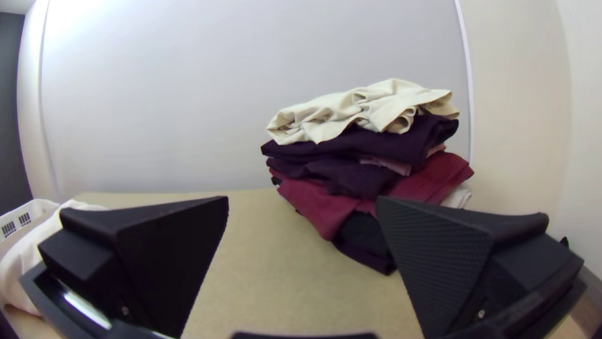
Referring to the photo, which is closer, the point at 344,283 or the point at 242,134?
the point at 344,283

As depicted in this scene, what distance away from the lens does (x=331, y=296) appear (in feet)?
0.766

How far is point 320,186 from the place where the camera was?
13.61 inches

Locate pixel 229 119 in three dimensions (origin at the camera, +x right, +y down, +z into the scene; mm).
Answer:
(-195, -133, 602)

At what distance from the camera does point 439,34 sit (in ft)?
1.671

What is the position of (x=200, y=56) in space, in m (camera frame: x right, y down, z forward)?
(-0.286, -0.307, 0.549)

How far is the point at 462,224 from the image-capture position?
0.050m

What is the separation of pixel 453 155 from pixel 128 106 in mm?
874

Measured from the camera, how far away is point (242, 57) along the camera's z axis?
1.806 ft

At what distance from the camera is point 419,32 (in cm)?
51.3

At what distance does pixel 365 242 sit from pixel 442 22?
670mm

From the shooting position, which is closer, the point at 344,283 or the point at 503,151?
the point at 344,283

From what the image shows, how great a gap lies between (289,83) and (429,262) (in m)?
0.570

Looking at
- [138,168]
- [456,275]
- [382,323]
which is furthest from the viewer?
[138,168]

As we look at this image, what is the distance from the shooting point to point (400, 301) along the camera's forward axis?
0.665 feet

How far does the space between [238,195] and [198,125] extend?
0.236m

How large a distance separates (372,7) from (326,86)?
0.268m

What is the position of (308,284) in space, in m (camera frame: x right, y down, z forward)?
(0.009, 0.140, 0.258)

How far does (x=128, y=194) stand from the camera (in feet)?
1.999

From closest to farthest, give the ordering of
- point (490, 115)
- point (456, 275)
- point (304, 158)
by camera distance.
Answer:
point (456, 275)
point (304, 158)
point (490, 115)

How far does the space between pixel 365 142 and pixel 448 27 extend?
592 mm

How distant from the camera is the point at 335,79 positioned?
1.847 feet

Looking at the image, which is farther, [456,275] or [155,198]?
[155,198]
